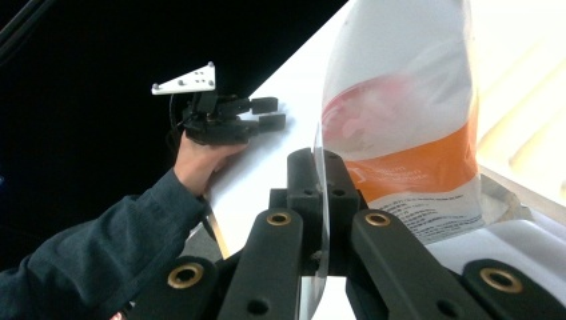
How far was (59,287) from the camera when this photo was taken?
0.389m

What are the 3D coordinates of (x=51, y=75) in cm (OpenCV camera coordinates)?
(-62.8, -23.3, 78.3)

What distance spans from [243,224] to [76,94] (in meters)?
0.754

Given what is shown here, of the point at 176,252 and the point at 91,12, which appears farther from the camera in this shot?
the point at 91,12

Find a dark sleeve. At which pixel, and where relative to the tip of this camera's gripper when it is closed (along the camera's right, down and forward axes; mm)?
[86,255], offset (-275, 121, 278)

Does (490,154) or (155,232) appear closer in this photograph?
(490,154)

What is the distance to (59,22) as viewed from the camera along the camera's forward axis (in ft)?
2.390

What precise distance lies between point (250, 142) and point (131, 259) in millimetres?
240

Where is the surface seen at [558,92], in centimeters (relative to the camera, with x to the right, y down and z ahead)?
(19.2, -4.7, 20.0)

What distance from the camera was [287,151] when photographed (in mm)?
402

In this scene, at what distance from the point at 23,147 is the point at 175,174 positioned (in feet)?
2.517

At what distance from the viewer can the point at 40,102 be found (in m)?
0.809

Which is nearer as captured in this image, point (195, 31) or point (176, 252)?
point (176, 252)

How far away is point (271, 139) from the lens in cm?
43.6

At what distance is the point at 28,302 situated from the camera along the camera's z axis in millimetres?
368

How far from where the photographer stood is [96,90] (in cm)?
83.3

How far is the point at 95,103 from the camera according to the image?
85.3 centimetres

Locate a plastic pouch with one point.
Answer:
(406, 134)

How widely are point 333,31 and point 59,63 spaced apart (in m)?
0.740
